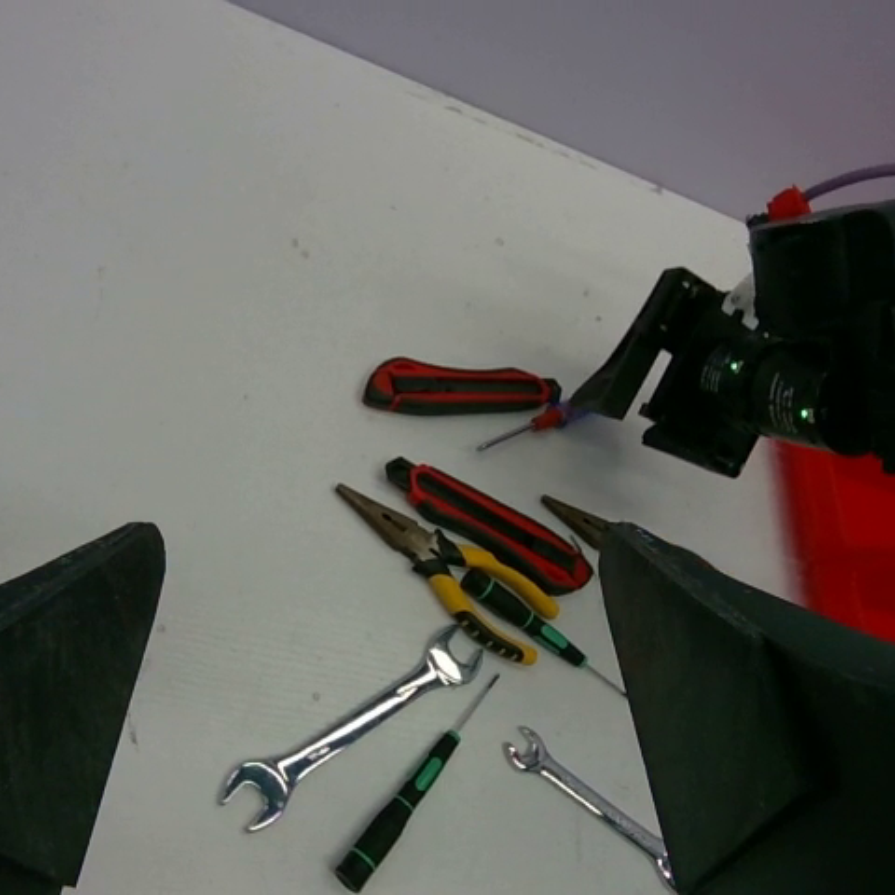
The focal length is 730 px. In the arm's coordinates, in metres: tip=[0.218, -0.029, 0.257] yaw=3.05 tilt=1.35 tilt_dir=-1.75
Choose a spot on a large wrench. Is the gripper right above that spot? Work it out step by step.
Large wrench: pixel (276, 778)
Spot straight below the gripper: (201, 703)
Error right in the picture: about 0.041 m
Error up in the picture: about -0.036 m
Picture right, in the arm's axes = (cos(yaw), sin(yaw)) = (cos(3.05), sin(3.05)) = (-0.996, 0.091)
Picture up, in the arm's axes = (-sin(yaw), cos(yaw)) = (-0.091, -0.996)
Move = error right * picture right + error up * picture up = 0.041 * (-0.996, 0.091) + (-0.036) * (-0.091, -0.996) = (-0.038, 0.040) m
New position = tip + move = (0.218, -0.029) + (-0.038, 0.040) = (0.180, 0.011) m
Distance to move = sqrt((-0.038)^2 + 0.040^2) = 0.055 m
Lined up (within 0.02 m)? 0.055 >= 0.02, so no
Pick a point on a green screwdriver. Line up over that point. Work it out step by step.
Green screwdriver: pixel (385, 830)
Spot straight below the gripper: (201, 703)
Error right in the picture: about 0.099 m
Error up in the picture: about -0.061 m
Picture right, in the arm's axes = (cos(yaw), sin(yaw)) = (cos(3.05), sin(3.05)) = (-0.996, 0.091)
Picture up, in the arm's axes = (-sin(yaw), cos(yaw)) = (-0.091, -0.996)
Move = error right * picture right + error up * picture up = 0.099 * (-0.996, 0.091) + (-0.061) * (-0.091, -0.996) = (-0.093, 0.070) m
New position = tip + move = (0.218, -0.029) + (-0.093, 0.070) = (0.125, 0.041) m
Distance to move = sqrt((-0.093)^2 + 0.070^2) = 0.116 m
Lined up already (within 0.02 m)? 0.116 >= 0.02, so no
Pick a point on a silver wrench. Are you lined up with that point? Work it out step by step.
Silver wrench: pixel (537, 759)
Spot straight below the gripper: (201, 703)
Error right in the picture: about 0.200 m
Error up in the picture: about -0.025 m
Picture right, in the arm's axes = (cos(yaw), sin(yaw)) = (cos(3.05), sin(3.05)) = (-0.996, 0.091)
Picture up, in the arm's axes = (-sin(yaw), cos(yaw)) = (-0.091, -0.996)
Move = error right * picture right + error up * picture up = 0.200 * (-0.996, 0.091) + (-0.025) * (-0.091, -0.996) = (-0.197, 0.043) m
New position = tip + move = (0.218, -0.029) + (-0.197, 0.043) = (0.021, 0.014) m
Distance to move = sqrt((-0.197)^2 + 0.043^2) = 0.202 m
Lined up (within 0.02 m)? 0.202 >= 0.02, so no
